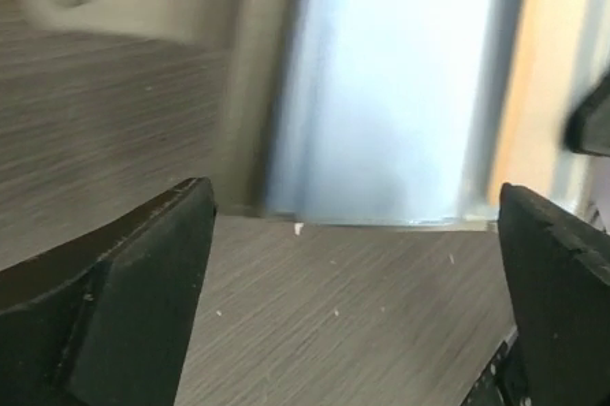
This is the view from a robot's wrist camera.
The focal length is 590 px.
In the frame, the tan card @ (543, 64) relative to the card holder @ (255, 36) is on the right.
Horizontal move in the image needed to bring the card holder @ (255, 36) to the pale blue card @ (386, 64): right.
